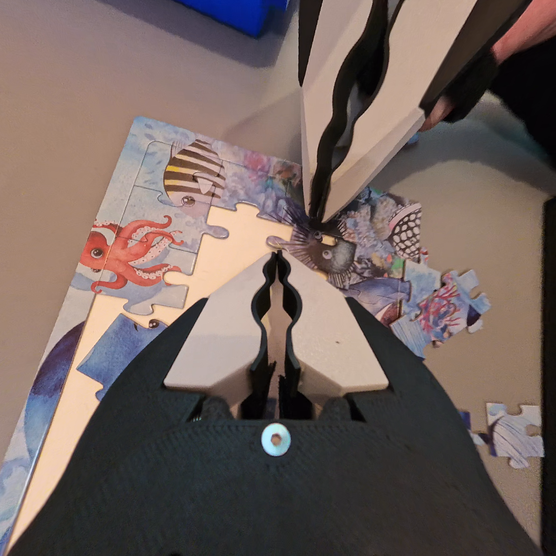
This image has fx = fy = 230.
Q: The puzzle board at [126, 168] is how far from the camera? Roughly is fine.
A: The puzzle board at [126, 168] sits about 147mm away.
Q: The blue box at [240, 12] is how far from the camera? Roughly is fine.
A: The blue box at [240, 12] sits about 170mm away.
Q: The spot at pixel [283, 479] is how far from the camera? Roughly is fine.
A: The spot at pixel [283, 479] sits about 44mm away.
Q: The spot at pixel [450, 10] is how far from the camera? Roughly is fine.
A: The spot at pixel [450, 10] sits about 83mm away.
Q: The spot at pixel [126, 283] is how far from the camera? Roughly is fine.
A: The spot at pixel [126, 283] sits about 135mm away.
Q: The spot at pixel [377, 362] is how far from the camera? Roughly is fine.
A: The spot at pixel [377, 362] sits about 69mm away.
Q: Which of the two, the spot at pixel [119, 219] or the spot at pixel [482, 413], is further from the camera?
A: Looks like the spot at pixel [482, 413].
